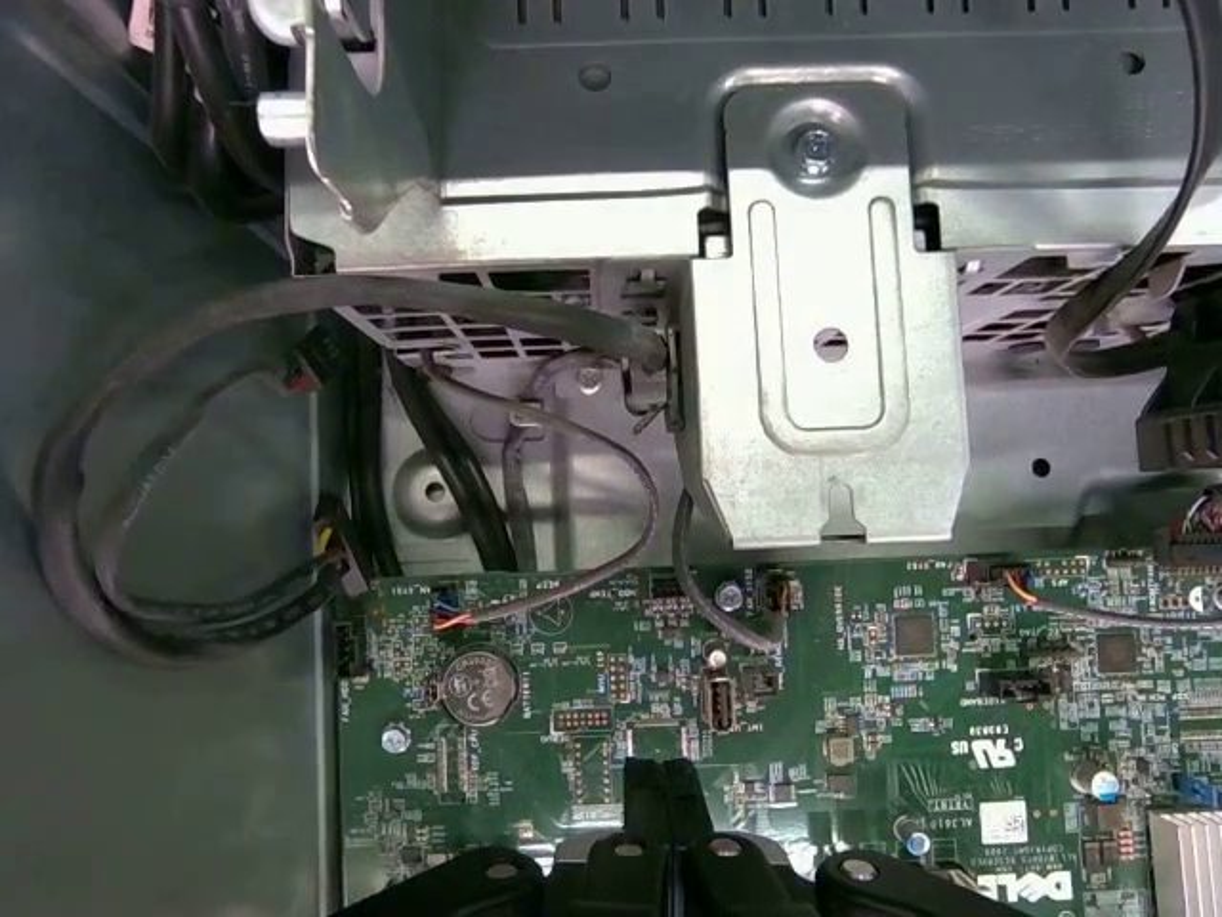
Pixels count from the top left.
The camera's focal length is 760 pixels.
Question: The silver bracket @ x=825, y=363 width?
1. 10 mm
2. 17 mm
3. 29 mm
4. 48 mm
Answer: 4.

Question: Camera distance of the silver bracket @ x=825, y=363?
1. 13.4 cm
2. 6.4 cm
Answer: 1.

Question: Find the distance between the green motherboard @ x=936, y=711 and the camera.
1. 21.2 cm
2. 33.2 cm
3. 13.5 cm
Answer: 1.

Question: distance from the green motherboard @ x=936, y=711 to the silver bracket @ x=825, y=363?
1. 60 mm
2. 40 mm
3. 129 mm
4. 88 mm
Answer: 3.

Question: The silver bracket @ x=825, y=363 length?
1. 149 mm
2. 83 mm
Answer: 2.

